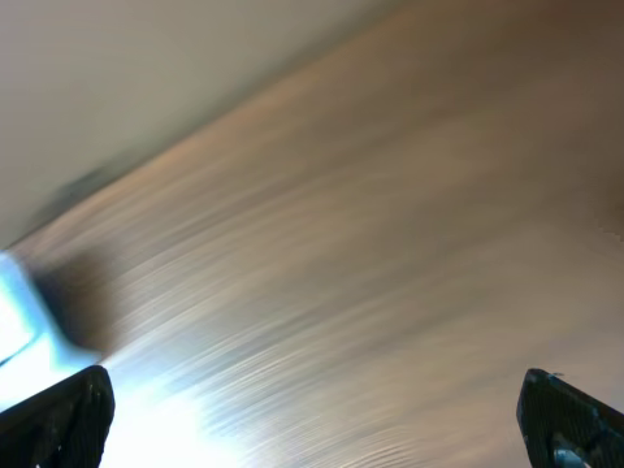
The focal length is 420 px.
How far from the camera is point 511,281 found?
13.48 inches

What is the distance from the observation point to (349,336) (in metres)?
0.363

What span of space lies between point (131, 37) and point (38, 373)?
297 mm

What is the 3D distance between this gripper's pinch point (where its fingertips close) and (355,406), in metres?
0.279

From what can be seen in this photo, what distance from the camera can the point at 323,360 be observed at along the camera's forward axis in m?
0.364

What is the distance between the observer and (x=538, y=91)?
371 millimetres

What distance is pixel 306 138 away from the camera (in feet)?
1.356

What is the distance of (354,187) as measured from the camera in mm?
391

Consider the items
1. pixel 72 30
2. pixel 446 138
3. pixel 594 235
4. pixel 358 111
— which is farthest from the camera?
pixel 358 111

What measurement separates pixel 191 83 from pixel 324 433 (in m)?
0.341

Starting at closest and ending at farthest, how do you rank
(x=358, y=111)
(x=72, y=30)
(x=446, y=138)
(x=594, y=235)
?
(x=72, y=30)
(x=594, y=235)
(x=446, y=138)
(x=358, y=111)

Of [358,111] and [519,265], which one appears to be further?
[358,111]

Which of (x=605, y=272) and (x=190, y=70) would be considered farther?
(x=190, y=70)

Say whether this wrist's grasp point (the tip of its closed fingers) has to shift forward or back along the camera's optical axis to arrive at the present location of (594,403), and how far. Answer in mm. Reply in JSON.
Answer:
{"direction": "back", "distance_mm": 21}

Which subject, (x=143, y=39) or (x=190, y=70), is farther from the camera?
(x=190, y=70)

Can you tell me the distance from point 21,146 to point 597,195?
0.500 m

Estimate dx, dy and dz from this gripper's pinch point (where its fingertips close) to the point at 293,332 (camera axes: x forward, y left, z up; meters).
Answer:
(0.281, 0.017, -0.053)

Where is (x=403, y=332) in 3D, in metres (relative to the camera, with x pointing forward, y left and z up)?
(0.354, -0.077, -0.082)

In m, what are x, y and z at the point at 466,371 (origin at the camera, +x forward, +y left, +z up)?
(0.336, -0.124, -0.110)

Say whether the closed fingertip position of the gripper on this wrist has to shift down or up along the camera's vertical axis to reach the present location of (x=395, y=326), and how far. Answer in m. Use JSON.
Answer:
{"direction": "down", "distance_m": 0.044}

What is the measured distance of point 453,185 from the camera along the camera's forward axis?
0.371 meters

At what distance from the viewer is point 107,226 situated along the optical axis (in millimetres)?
444

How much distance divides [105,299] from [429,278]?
12.47 inches

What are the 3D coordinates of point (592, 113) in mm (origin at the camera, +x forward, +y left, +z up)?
(357, -241, 103)

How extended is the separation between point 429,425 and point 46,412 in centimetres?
32.0

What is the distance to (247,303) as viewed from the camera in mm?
391

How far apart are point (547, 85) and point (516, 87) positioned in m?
0.026
